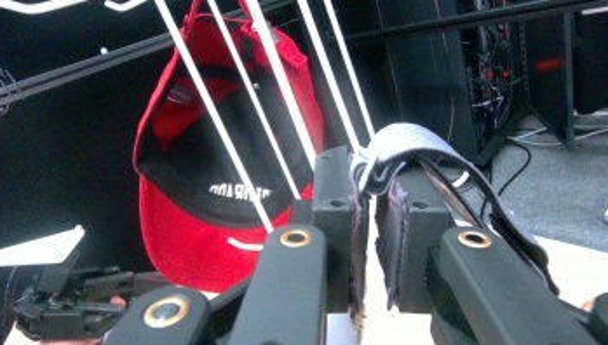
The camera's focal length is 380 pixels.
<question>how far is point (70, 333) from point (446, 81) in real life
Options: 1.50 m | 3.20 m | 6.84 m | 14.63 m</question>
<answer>1.50 m</answer>
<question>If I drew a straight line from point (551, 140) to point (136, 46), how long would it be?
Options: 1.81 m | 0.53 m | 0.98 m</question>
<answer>1.81 m</answer>
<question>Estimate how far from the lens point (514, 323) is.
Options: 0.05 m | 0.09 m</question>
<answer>0.05 m</answer>
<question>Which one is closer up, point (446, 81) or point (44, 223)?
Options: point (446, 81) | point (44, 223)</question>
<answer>point (44, 223)</answer>
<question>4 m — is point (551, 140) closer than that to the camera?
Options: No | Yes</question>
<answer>Yes</answer>
